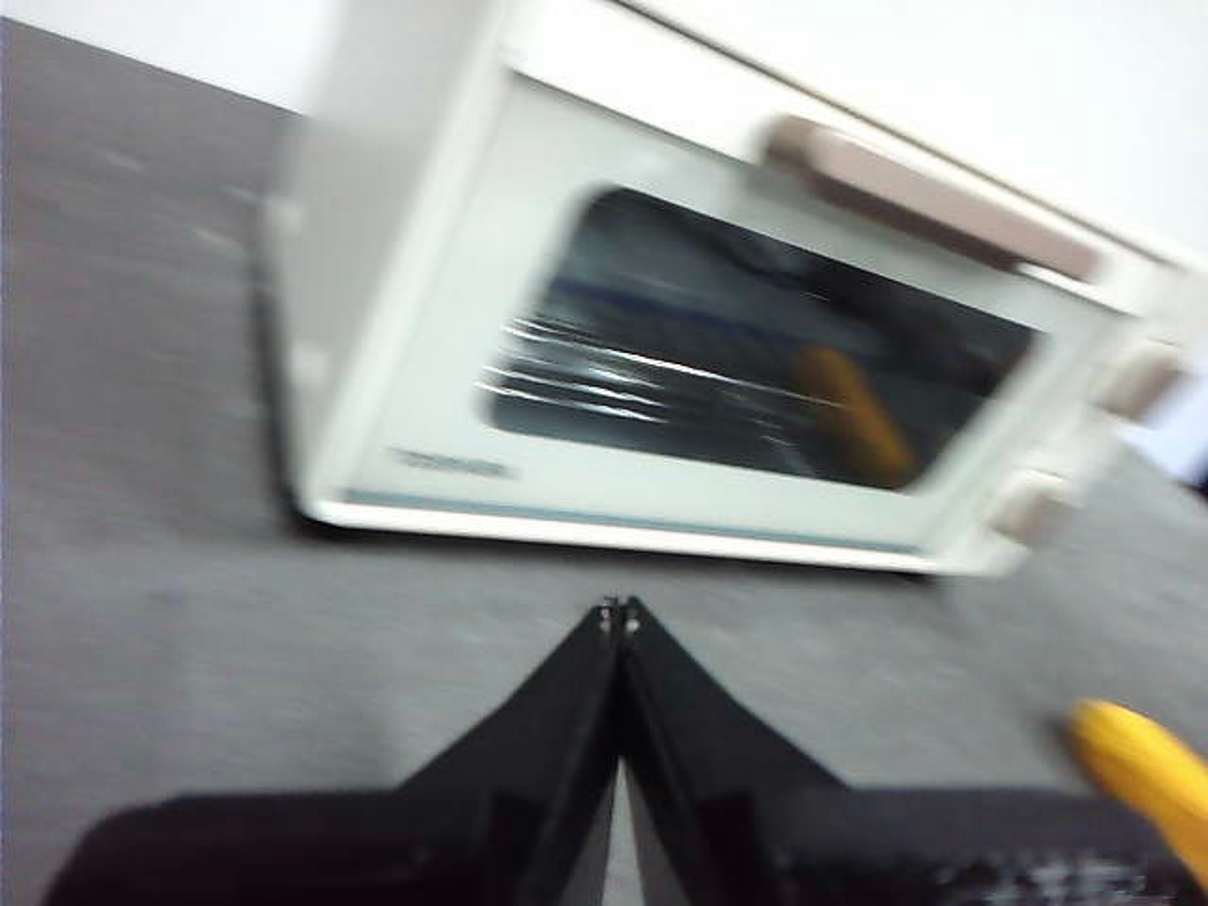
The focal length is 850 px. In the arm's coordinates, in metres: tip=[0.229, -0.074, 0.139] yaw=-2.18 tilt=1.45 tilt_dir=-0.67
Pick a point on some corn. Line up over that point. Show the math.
Corn: pixel (1150, 771)
Going straight down, the gripper lands: below the image
Gap right in the image ~ 0.302 m
Gap up in the image ~ 0.169 m
Image right, in the arm's axes = (cos(yaw), sin(yaw)) = (cos(-2.18), sin(-2.18)) = (-0.572, -0.820)
Image up, in the arm's axes = (-sin(yaw), cos(yaw)) = (0.820, -0.572)
Move = gap right * image right + gap up * image up = 0.302 * (-0.572, -0.820) + 0.169 * (0.820, -0.572) = (-0.034, -0.344) m
Target = tip + move = (0.229, -0.074) + (-0.034, -0.344) = (0.195, -0.418) m
Distance to move = sqrt((-0.034)**2 + (-0.344)**2) = 0.346 m
Lined up before the move (within 0.02 m)? 0.346 >= 0.02, so no
